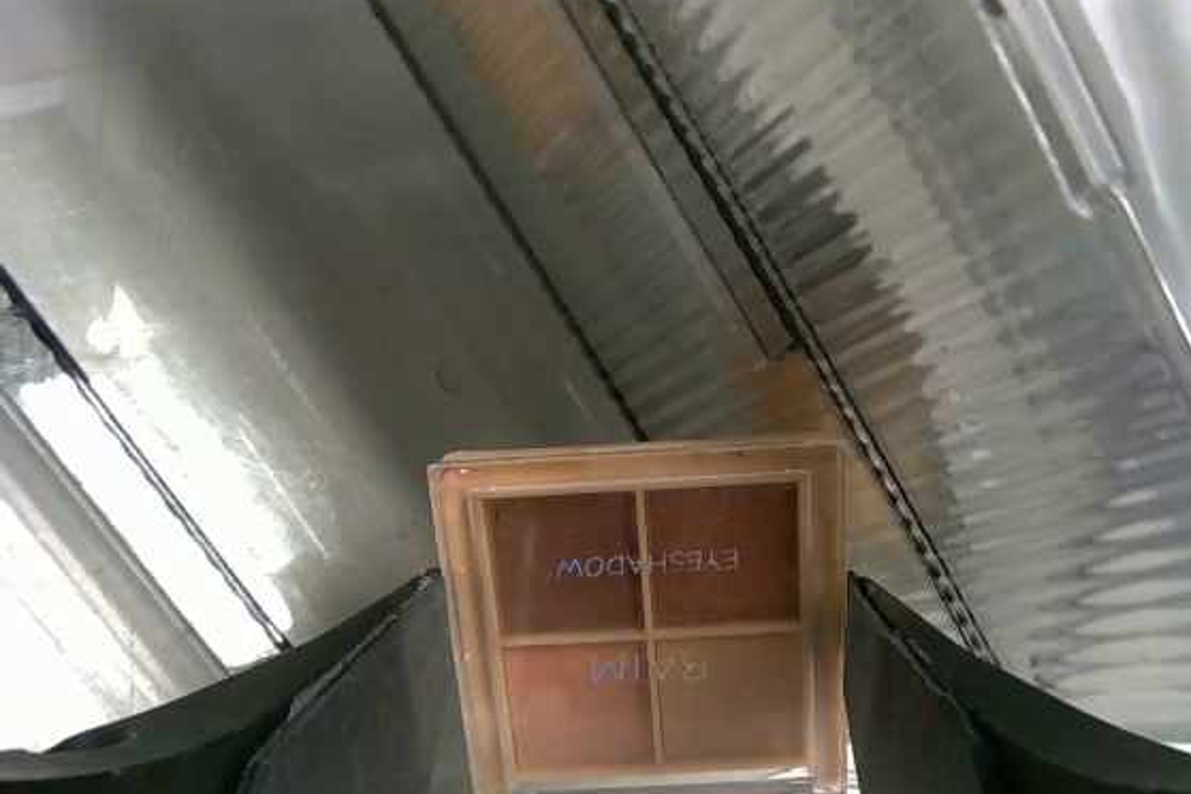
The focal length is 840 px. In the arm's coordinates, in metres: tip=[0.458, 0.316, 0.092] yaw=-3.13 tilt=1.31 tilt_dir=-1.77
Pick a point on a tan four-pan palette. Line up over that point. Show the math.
Tan four-pan palette: pixel (647, 630)
Spot straight below the gripper: (648, 596)
Gap right in the picture ≈ -0.002 m
Gap up in the picture ≈ -0.007 m
Picture right, in the arm's axes = (cos(yaw), sin(yaw)) = (cos(-3.13), sin(-3.13)) = (-1.000, -0.012)
Picture up, in the arm's axes = (-sin(yaw), cos(yaw)) = (0.012, -1.000)
Move = gap right · picture right + gap up · picture up = -0.002 · (-1.000, -0.012) + (-0.007) · (0.012, -1.000) = (0.002, 0.007) m
Target = tip + move = (0.458, 0.316) + (0.002, 0.007) = (0.460, 0.323) m
Length of the move = √(0.002² + 0.007²) = 0.007 m
Lined up to begin with (within 0.02 m)? 0.007 < 0.02, so yes
